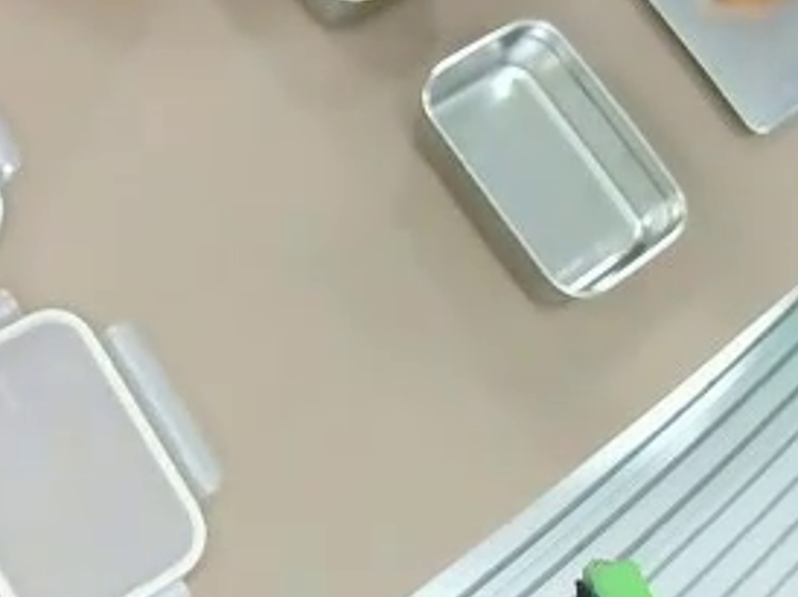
From the image, the width of the container at (x=534, y=147) is estimated at 0.191 m.
The camera is separated from the container at (x=534, y=147) by 0.742 m.
A straight line from the tray at (x=776, y=56) to the container at (x=534, y=147) would be 0.262 m long.
